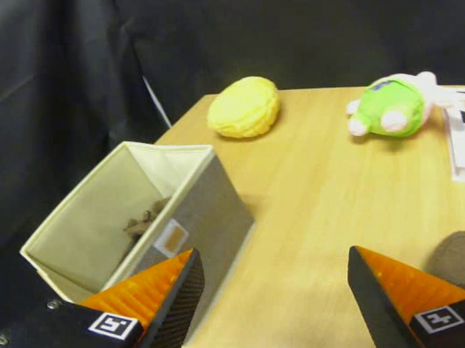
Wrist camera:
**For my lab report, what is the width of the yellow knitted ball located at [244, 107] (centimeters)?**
15.1 centimeters

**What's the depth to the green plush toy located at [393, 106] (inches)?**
16.7 inches

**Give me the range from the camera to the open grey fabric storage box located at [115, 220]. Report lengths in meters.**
0.359 meters

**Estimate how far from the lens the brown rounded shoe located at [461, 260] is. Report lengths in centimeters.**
23.2 centimeters

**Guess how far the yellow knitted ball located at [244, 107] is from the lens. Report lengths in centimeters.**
58.4 centimeters

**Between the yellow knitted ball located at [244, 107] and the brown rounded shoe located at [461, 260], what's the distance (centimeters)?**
48.8 centimeters

